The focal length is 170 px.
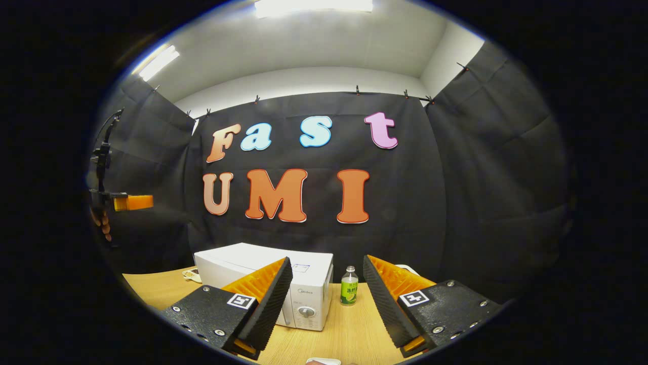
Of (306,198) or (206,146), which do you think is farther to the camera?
(206,146)

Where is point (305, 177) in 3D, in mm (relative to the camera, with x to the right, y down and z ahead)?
(-102, -53, 825)

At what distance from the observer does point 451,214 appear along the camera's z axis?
25.43 inches

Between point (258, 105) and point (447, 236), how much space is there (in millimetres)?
1541

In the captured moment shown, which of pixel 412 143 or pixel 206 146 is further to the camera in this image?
pixel 206 146

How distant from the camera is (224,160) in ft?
2.928

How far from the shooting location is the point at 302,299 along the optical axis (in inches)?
10.90

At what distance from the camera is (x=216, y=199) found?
85.1cm

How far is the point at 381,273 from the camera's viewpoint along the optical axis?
0.356 feet

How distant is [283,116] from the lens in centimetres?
91.6

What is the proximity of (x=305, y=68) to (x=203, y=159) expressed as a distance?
6.227 ft

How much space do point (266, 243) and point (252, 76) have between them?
2.397 metres

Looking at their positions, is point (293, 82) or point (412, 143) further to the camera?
point (293, 82)

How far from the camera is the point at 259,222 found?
2.654 ft

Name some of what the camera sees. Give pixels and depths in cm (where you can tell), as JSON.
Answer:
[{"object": "table", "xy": [349, 329]}, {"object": "bottle", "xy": [348, 290], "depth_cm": 45.9}, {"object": "microwave", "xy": [311, 287], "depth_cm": 28.4}]

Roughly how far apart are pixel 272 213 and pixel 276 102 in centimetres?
84.3

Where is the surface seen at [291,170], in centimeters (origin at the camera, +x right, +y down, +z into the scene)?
(-18.1, -10.1, 83.8)

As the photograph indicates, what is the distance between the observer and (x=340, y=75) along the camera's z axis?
5.284 ft
